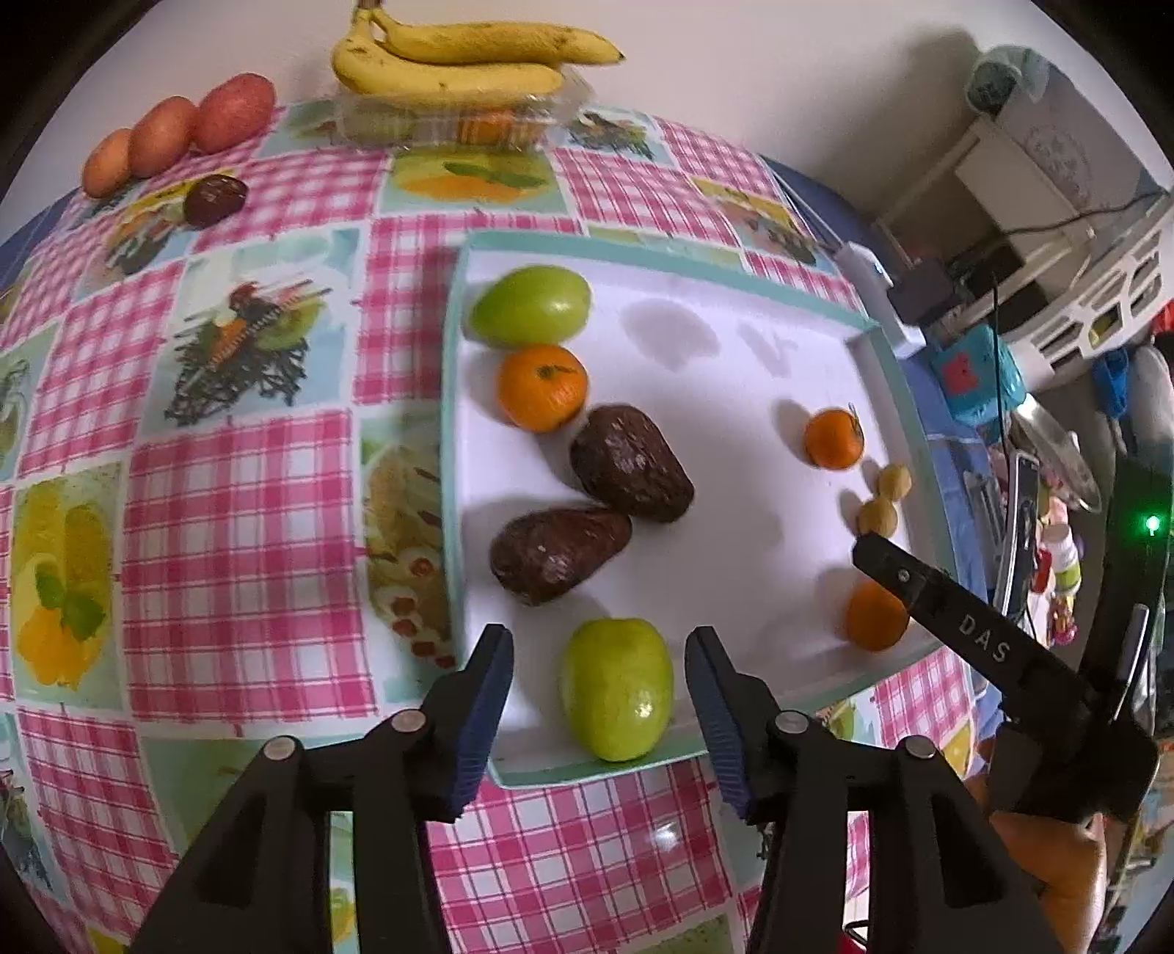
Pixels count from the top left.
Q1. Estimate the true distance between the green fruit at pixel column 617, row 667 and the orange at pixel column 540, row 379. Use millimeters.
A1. 105 mm

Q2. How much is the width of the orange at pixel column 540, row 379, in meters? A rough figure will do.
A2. 0.03 m

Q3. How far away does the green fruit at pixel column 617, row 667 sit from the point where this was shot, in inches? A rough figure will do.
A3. 5 in

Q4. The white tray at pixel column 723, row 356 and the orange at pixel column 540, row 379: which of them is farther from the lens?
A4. the white tray

